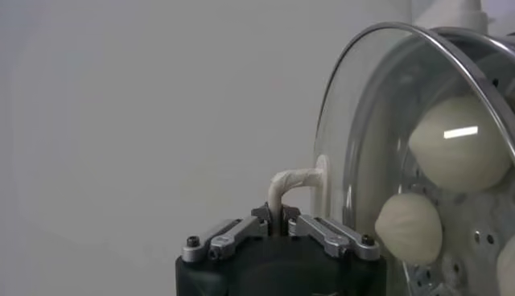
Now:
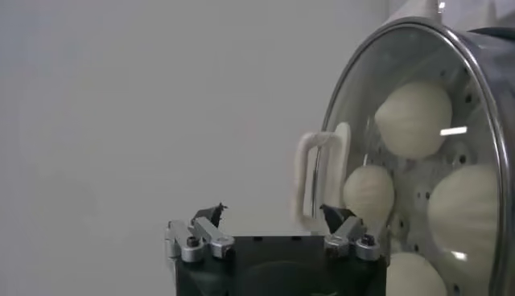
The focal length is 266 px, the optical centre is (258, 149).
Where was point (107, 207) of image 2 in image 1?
[127, 246]
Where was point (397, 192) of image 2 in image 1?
[446, 227]
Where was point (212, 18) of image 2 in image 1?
[217, 37]
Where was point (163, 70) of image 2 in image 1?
[172, 98]
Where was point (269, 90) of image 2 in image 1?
[285, 105]
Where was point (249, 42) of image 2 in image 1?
[258, 57]
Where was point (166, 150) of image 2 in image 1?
[181, 182]
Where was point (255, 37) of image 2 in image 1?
[264, 51]
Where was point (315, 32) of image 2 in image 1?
[330, 36]
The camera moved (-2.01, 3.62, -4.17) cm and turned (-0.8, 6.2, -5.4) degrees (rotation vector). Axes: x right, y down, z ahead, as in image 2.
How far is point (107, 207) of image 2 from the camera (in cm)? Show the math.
Match in image 1: (127, 246)
Lens distortion: small
With the camera's turn undone = (127, 246) rotated by (0.8, -6.2, 5.4) degrees = (81, 233)
Shift in x = 81 - 107 = -26 px
Pixels from centre = 81 - 258 = -177 px
Depth = (focal length * move right - pixels from centre * move ahead) / shift = (266 * (-2.01) - (-177) * (-4.17)) / (-26) = (-534.66 - 738.09) / (-26) = -1272.75 / (-26) = 49.0 cm
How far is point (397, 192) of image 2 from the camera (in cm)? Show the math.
Match in image 1: (446, 227)
Lens distortion: small
With the camera's turn undone = (446, 227) rotated by (0.8, -6.2, 5.4) degrees = (398, 233)
Shift in y = 233 - 192 = 41 px
Pixels from centre = 233 - 149 = 84 px
Depth = (focal length * move down - pixels from centre * move ahead) / shift = (266 * 3.62 - 84 * (-4.17)) / 41 = (962.92 - (-350.28)) / 41 = 1313.2 / 41 = 32.0 cm
